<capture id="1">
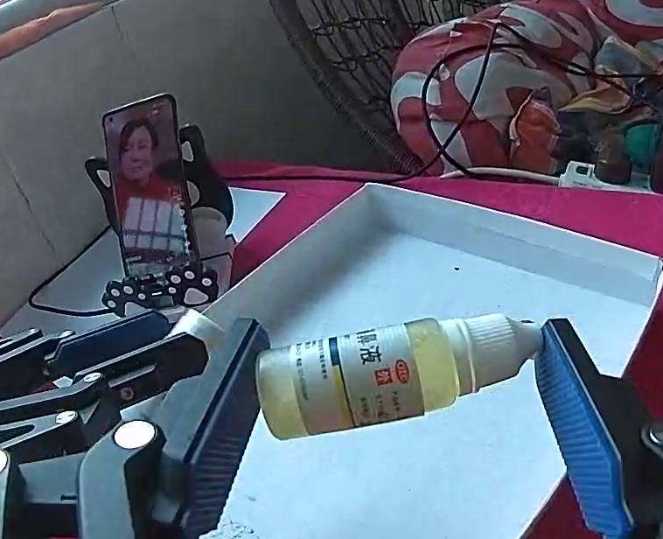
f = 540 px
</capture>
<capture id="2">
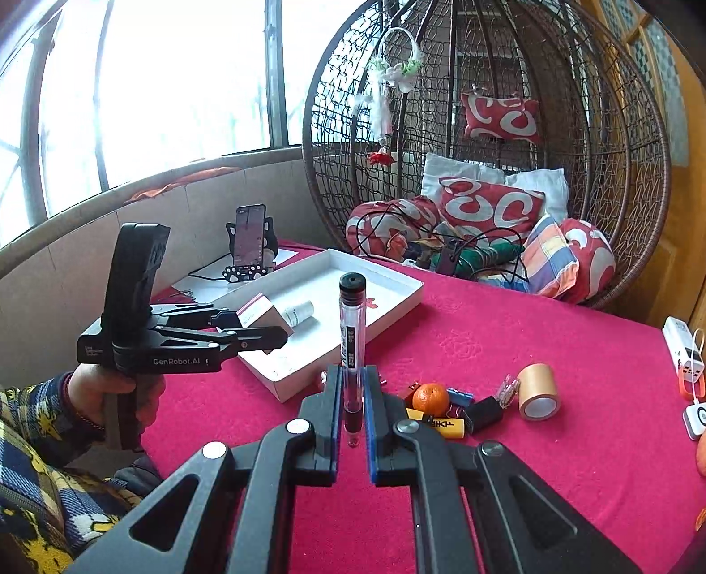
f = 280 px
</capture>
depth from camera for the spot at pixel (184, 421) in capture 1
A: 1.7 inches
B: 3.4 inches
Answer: B
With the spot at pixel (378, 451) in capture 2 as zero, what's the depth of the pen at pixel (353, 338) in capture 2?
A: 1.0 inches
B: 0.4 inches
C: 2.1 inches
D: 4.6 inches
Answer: A
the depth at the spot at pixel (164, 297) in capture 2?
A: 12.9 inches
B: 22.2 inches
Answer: B
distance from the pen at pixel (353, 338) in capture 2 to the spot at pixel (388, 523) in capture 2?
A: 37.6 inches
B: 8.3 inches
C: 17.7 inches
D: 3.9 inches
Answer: B
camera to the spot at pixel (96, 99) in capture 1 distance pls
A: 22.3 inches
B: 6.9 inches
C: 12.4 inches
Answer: A
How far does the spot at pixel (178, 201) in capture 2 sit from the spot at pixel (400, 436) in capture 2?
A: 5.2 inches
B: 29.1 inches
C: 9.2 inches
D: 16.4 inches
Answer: B
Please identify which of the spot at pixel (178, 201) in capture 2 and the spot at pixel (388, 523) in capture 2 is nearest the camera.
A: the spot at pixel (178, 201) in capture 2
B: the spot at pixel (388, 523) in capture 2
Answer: B
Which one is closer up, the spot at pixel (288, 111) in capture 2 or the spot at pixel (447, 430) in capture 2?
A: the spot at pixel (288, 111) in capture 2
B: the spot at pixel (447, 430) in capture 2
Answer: B
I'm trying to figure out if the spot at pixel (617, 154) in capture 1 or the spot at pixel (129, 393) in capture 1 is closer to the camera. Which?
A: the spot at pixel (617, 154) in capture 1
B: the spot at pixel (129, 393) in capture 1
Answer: B
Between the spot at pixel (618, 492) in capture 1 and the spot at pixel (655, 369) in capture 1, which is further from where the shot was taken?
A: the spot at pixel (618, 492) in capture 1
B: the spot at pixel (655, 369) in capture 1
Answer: B
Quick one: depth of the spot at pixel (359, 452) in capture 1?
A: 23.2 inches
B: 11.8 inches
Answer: B
